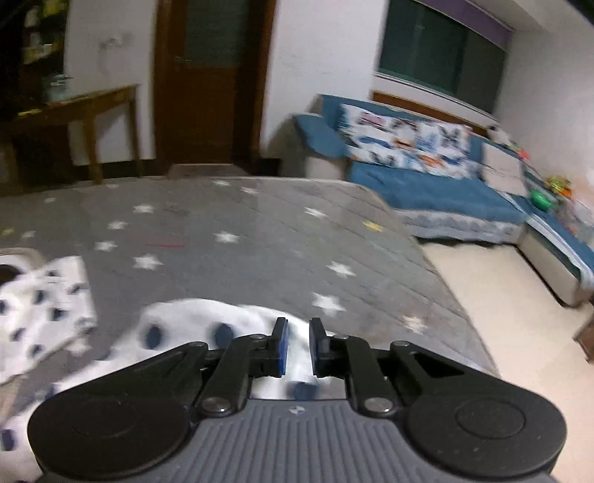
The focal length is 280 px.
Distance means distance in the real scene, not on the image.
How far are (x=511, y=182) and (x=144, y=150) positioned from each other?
321.3 cm

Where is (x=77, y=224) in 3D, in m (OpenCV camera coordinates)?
(-0.306, -0.045, 0.290)

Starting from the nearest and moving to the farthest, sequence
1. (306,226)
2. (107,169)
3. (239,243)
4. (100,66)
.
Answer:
1. (239,243)
2. (306,226)
3. (100,66)
4. (107,169)

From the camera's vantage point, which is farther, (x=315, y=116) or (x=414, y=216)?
(x=315, y=116)

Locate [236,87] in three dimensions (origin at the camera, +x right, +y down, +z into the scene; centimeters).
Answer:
(-47.8, -134.2, 183.4)

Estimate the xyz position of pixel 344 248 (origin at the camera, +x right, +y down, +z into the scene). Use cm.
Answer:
(5.5, -1.0, 31.4)

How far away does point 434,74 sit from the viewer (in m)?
2.232

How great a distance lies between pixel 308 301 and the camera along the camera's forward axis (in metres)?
0.243

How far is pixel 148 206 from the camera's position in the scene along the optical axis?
13.37 inches

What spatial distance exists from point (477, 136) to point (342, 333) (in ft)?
8.449

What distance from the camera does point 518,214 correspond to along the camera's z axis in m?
1.598

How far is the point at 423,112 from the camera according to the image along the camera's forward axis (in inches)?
86.48

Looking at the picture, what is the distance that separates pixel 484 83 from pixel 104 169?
13.575 ft

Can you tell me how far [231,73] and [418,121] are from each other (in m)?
1.497

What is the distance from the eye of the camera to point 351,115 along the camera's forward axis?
1689 millimetres

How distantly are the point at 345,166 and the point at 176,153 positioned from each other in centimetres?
156.4

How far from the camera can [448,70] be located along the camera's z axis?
2.185 metres

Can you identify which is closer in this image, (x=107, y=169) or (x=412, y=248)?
(x=412, y=248)

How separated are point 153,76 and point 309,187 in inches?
74.95

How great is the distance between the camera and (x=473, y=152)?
1.952 meters

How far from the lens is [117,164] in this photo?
1813 mm

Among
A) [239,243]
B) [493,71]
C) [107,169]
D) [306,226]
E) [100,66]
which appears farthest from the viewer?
[493,71]

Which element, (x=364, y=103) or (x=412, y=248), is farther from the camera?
(x=364, y=103)
